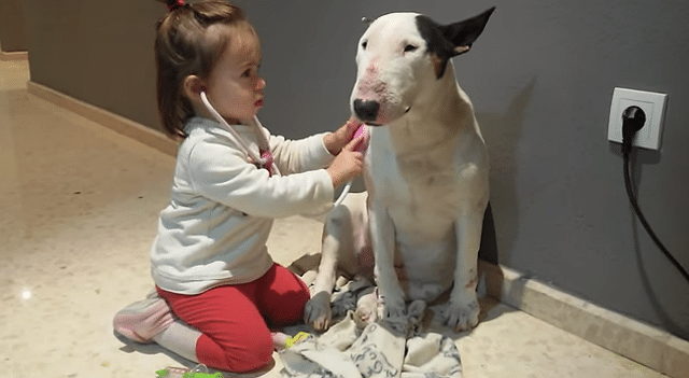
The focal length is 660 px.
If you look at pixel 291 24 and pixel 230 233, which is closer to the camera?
pixel 230 233

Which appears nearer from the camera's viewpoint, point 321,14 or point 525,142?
point 525,142

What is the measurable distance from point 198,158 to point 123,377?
0.38 meters

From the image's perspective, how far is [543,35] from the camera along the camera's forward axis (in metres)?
1.15

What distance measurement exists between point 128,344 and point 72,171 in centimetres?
110

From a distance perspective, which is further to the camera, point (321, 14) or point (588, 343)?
point (321, 14)

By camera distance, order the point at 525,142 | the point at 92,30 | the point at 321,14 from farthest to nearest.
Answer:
the point at 92,30 → the point at 321,14 → the point at 525,142

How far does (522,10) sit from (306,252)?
724 millimetres

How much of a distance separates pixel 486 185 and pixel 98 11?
1.95 m

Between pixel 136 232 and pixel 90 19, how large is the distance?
1.34 m

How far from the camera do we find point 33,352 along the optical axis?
45.2 inches

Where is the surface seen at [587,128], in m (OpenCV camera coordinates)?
(0.41, -0.10, 1.13)

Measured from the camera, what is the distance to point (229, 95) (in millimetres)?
1132

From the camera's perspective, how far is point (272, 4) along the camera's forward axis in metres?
1.73

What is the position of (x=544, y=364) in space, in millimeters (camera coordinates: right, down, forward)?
(339, 298, 1123)

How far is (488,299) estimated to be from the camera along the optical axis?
1341 millimetres

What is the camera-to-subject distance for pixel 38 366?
3.64 feet

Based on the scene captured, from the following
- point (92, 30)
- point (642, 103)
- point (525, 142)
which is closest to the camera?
point (642, 103)

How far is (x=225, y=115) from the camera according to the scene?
117 centimetres

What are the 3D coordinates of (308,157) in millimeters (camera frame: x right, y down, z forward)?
(-72, -62, 1311)

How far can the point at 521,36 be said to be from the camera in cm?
118

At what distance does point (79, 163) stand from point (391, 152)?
4.62ft

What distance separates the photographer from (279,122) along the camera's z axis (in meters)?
1.81
